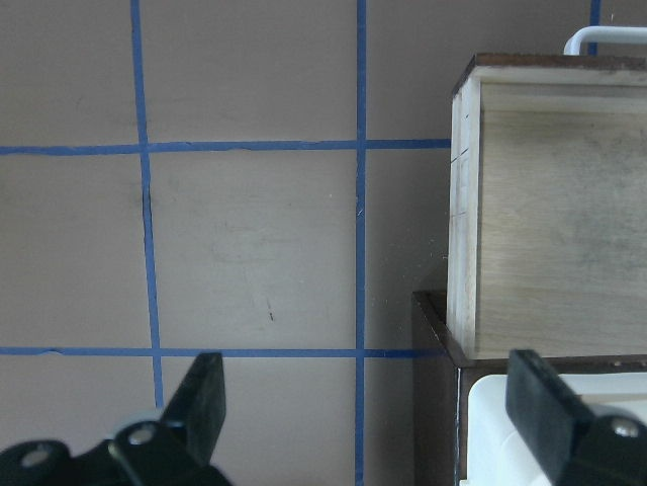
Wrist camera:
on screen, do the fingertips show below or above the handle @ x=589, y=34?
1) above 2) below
2
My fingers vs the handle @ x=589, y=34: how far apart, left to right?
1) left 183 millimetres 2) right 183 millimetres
2
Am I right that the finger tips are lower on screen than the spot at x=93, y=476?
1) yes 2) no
2
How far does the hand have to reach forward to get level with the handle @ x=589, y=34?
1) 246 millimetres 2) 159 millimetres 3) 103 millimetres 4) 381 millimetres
1
